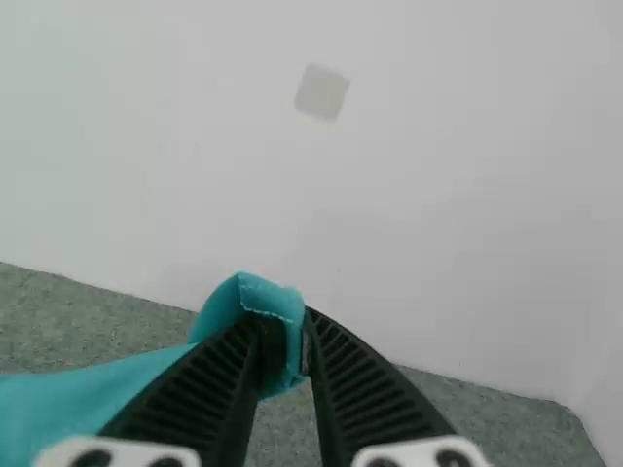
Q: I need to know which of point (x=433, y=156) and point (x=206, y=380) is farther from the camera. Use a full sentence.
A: Comparing point (x=433, y=156) with point (x=206, y=380), the object at greater depth is point (x=433, y=156).
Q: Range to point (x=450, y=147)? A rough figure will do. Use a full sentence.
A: The image puts point (x=450, y=147) at a depth of 571 millimeters.
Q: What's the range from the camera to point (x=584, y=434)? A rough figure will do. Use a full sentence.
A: The camera's distance to point (x=584, y=434) comes out to 603 millimeters.
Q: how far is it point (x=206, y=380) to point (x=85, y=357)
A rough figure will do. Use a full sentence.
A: The distance separating point (x=206, y=380) and point (x=85, y=357) is roughly 522 millimeters.
